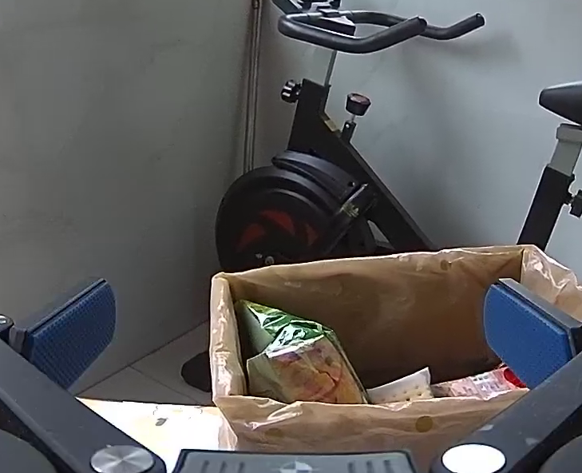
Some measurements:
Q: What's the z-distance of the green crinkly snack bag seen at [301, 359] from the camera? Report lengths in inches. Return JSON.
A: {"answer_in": 16.7}
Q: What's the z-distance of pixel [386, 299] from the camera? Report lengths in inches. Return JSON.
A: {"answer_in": 21.4}
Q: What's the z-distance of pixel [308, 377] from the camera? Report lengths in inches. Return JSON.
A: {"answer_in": 16.5}
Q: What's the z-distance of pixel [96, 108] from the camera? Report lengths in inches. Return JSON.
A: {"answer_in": 52.1}
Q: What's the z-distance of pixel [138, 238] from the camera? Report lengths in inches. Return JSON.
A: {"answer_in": 60.5}
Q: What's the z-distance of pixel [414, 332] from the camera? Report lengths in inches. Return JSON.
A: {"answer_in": 21.9}
